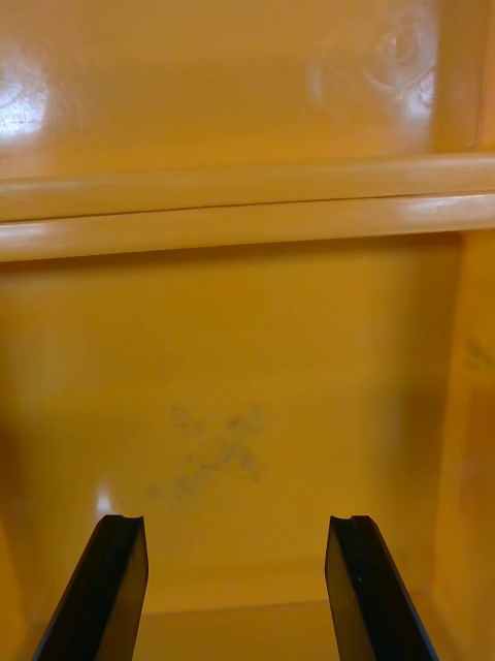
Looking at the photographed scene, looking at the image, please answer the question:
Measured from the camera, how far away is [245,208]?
161mm

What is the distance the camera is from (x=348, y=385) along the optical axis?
0.836ft

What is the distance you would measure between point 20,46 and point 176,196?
0.408 ft

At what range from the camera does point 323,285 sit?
23.6cm

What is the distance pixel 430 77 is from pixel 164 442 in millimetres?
256

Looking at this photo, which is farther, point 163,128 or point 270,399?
point 270,399

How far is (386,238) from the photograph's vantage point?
9.04 inches

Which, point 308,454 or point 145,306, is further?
point 308,454

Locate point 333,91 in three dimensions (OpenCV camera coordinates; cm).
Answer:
(4.9, -12.3, 20.8)

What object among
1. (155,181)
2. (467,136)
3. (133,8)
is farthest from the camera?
(467,136)

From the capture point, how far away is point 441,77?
0.210 meters

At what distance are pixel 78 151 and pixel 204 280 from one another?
0.306 feet

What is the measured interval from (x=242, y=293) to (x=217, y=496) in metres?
0.139

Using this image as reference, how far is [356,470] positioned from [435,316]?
0.372ft

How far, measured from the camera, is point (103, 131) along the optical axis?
0.208m

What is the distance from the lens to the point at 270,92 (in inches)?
8.14

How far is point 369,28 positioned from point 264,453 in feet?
0.804

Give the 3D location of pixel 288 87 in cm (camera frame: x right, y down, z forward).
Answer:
(2.5, -12.4, 20.6)

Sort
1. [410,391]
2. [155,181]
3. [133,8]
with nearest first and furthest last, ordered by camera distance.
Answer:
1. [155,181]
2. [133,8]
3. [410,391]

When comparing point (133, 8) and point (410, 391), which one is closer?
point (133, 8)

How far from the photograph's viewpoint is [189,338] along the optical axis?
241 mm

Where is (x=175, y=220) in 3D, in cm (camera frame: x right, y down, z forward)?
(-2.5, -4.3, 16.1)

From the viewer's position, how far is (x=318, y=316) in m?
0.241
